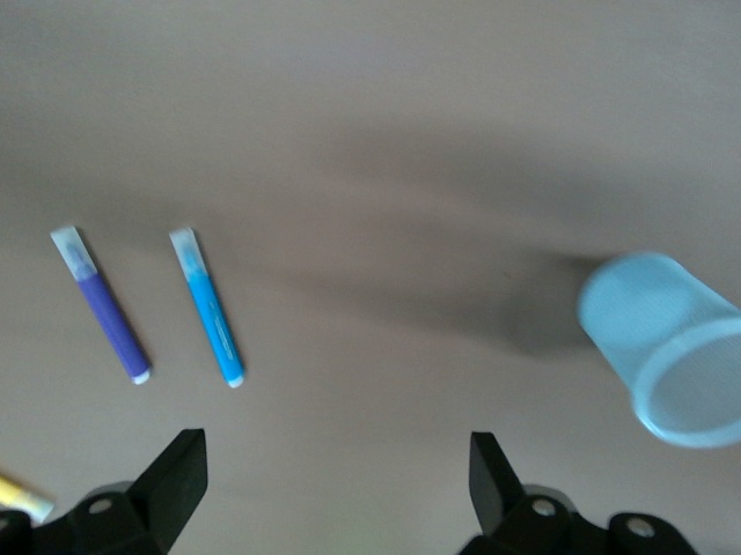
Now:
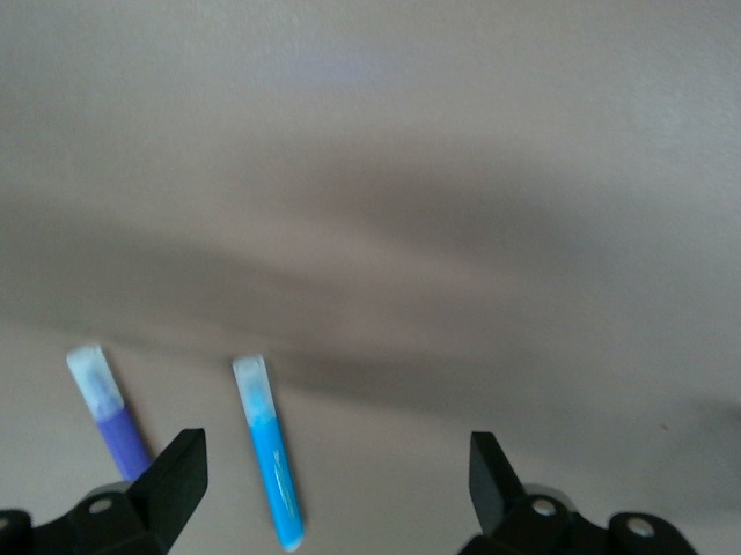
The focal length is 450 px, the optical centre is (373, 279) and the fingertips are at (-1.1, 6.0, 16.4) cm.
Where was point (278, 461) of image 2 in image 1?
[214, 311]
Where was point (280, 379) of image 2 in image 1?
[207, 245]
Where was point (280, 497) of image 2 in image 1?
[220, 340]
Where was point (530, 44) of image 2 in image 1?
out of view
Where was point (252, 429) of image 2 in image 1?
[190, 283]
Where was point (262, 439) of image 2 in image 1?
[198, 292]
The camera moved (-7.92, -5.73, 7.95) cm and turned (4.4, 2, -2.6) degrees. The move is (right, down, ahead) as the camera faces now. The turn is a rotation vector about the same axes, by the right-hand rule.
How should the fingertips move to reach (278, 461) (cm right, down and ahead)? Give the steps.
In image 1: (214, 311)
Lens distortion: small
Corrected for the turn = (214, 311) rotated by (-4.4, -2, 2.6) degrees = (193, 339)
Parallax in y = 339 - 461 = -122 px
Pixels from centre = 339 - 279 = 60 px
Depth = (focal length × move down - pixels from centre × move ahead) / parallax = (450 × (-5.73) - 60 × 7.95) / (-122) = (-2578.5 - 477) / (-122) = -3055.5 / (-122) = 25.0 cm
Right of the camera = (x - centre x) × depth / focal length = (278 - 373) × 25.0 / 450 = -5.3 cm
Down from the camera = (y - centre y) × depth / focal length = (461 - 279) × 25.0 / 450 = 10.1 cm
Offset = (right, down, depth) - fingertips = (-5.3, 10.1, 25.0) - (-1.1, 6.0, 16.4) = (-4.2, 4.1, 8.6) cm
Is that point where the fingertips would close? no
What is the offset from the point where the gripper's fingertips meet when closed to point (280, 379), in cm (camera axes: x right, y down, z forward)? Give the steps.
In image 1: (207, 245)
Lens distortion: small
Corrected for the turn = (207, 245) rotated by (-4.4, -2, 2.6) degrees = (190, 271)
Parallax in y = 271 - 379 = -108 px
Pixels from centre = 271 - 279 = -8 px
Depth = (focal length × move down - pixels from centre × move ahead) / parallax = (450 × (-5.73) - (-8) × 7.95) / (-108) = (-2578.5 - (-63.6)) / (-108) = -2514.9 / (-108) = 23.3 cm
Right of the camera = (x - centre x) × depth / focal length = (280 - 373) × 23.3 / 450 = -4.8 cm
Down from the camera = (y - centre y) × depth / focal length = (379 - 279) × 23.3 / 450 = 5.2 cm
Offset = (right, down, depth) - fingertips = (-4.8, 5.2, 23.3) - (-1.1, 6.0, 16.4) = (-3.7, -0.8, 6.9) cm
Is that point where the fingertips would close? no
